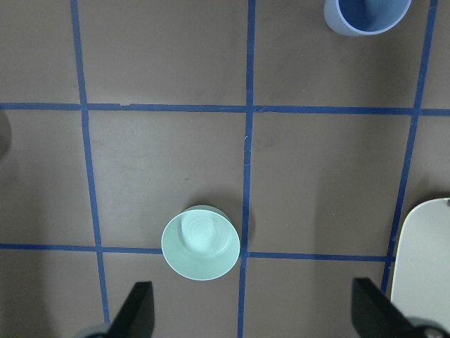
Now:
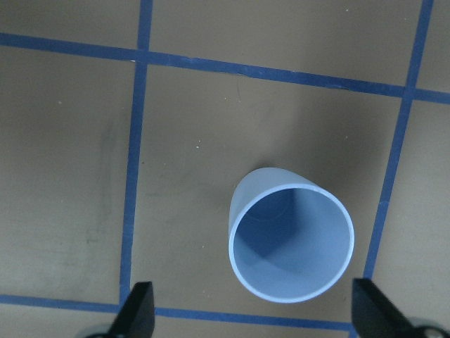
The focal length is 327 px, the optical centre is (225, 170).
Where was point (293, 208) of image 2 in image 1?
[365, 15]
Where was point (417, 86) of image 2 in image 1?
out of view
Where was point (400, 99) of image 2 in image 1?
out of view
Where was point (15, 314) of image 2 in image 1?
[178, 119]
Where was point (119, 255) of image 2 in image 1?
[245, 68]
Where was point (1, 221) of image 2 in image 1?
[168, 50]
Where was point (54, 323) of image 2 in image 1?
[203, 123]
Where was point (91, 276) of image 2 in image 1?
[227, 85]
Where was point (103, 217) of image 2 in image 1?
[234, 39]
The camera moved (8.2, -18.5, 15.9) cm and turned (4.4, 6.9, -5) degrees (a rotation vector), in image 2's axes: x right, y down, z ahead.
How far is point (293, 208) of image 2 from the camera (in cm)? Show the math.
In image 1: (365, 15)
Lens distortion: small
Without the rotation = (365, 15) rotated by (-4.4, -6.9, 5) degrees = (328, 61)
Parallax in y = 61 - 208 = -147 px
Pixels from centre = 61 - 170 = -109 px
Depth = (focal length * move down - pixels from centre * move ahead) / parallax = (327 * (-18.5) - (-109) * 15.9) / (-147) = (-6049.5 - (-1733.1)) / (-147) = -4316.4 / (-147) = 29.4 cm
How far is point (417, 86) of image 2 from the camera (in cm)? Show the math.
In image 1: out of view, so can't triangulate
Estimated depth ≈ 28.2 cm
